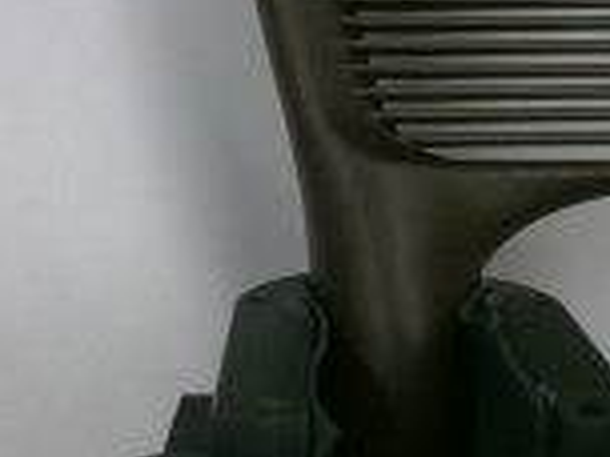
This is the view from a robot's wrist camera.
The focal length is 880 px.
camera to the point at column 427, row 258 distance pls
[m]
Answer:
The point at column 427, row 258 sits about 0.09 m away.
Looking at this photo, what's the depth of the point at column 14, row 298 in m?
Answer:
The camera is 0.13 m from the point at column 14, row 298.
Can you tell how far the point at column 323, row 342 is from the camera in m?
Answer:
About 0.09 m from the camera.
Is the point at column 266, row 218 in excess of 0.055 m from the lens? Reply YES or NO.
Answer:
YES.
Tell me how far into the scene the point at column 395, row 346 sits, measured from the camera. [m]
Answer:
I'd say 0.09 m.
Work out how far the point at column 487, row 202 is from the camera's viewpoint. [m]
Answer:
I'd say 0.09 m.
